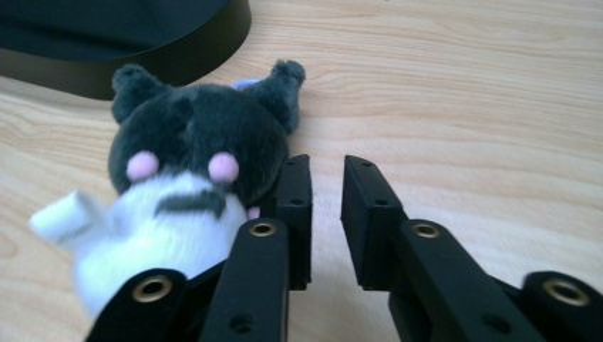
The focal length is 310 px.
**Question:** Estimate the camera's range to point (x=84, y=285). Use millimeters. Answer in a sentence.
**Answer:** Point (x=84, y=285) is at a depth of 82 mm.

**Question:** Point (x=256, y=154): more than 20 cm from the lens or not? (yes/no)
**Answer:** No

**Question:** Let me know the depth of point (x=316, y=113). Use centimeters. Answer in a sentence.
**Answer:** Relative to the camera, point (x=316, y=113) sits at a depth of 17.5 cm.

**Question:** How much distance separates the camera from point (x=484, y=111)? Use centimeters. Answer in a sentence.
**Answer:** From the viewpoint of this photo, point (x=484, y=111) is 16.6 cm away.

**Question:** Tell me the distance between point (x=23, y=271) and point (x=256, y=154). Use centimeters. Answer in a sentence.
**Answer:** Point (x=23, y=271) and point (x=256, y=154) sit about 12.0 cm from each other.

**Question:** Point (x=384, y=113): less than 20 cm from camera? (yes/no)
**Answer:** Yes

